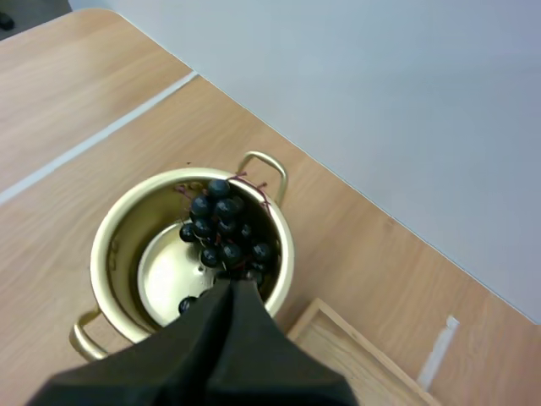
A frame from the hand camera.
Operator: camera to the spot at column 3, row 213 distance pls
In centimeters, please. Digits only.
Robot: 33.9
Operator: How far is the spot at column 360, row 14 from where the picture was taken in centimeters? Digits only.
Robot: 26.5
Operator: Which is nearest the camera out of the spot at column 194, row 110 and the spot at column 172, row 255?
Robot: spot at column 172, row 255
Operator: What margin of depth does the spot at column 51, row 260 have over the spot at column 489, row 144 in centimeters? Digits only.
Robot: 5.9
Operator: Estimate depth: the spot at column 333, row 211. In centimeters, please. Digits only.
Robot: 39.5
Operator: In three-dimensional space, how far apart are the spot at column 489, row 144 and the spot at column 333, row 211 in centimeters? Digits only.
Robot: 17.6
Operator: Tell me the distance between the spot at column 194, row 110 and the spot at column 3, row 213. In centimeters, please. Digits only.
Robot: 24.5
